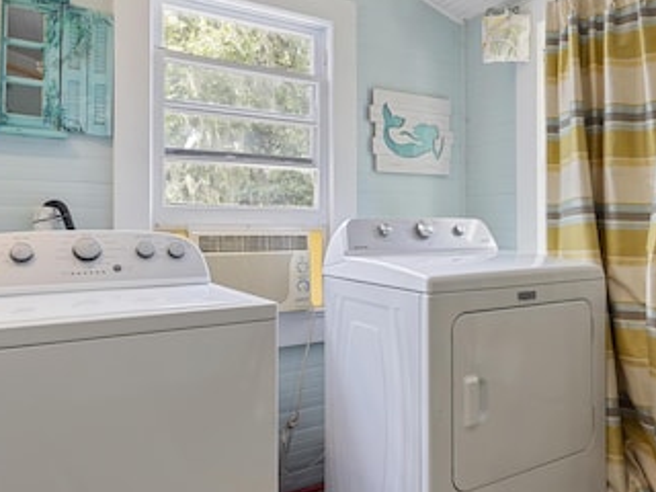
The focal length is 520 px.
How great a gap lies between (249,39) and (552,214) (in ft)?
4.66

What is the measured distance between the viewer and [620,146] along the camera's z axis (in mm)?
1736

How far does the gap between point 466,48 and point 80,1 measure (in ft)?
5.57

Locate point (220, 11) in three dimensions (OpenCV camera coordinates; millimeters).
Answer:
(-412, -942, 2128)

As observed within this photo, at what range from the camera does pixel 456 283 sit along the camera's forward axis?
140 cm

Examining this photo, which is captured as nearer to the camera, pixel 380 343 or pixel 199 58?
pixel 380 343

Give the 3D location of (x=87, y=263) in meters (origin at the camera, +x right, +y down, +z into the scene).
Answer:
(-0.64, 0.04, 1.55)

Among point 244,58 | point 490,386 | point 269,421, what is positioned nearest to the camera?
point 269,421

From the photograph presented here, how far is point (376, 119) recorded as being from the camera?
2330 millimetres

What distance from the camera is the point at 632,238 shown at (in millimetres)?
1702

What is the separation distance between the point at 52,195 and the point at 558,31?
1.93 meters

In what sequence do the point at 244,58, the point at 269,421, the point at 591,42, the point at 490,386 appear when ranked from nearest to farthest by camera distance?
the point at 269,421, the point at 490,386, the point at 591,42, the point at 244,58

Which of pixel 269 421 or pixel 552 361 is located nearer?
pixel 269 421

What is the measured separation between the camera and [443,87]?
2.53 m

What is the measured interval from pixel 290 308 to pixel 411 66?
1270mm

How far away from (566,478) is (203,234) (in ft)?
4.96

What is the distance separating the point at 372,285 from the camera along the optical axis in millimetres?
1644

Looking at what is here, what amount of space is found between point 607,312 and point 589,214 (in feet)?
1.18

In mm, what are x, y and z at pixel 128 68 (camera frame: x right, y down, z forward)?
(-678, -624, 1916)

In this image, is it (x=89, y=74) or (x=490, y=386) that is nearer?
(x=490, y=386)

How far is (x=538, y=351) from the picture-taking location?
1543 mm

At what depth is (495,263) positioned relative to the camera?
1.66 metres

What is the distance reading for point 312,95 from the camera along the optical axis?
2.30 meters
